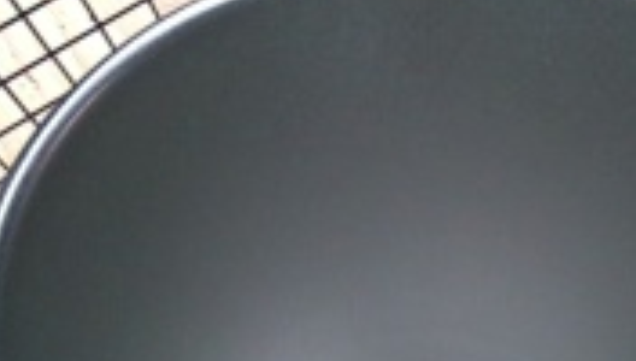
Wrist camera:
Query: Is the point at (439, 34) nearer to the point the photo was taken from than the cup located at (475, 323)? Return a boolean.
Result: True
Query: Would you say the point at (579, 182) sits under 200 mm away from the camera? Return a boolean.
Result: True
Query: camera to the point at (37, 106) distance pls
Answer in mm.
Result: ~269 mm.
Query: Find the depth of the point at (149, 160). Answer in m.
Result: ~0.083 m.
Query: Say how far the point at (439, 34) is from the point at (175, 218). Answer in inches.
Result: ~1.4 in.
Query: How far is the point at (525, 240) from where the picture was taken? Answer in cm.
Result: ~10.0 cm.
